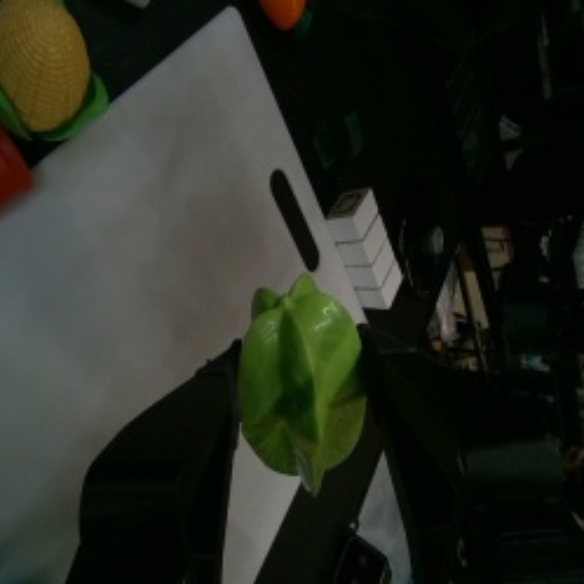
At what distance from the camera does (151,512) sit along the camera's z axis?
0.069 m

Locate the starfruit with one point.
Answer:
[306, 378]

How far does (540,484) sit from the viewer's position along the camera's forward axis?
0.072 m

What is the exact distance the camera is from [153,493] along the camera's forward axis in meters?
0.070

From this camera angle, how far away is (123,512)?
0.227ft

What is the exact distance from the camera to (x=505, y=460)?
72mm

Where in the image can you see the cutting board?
[158, 273]
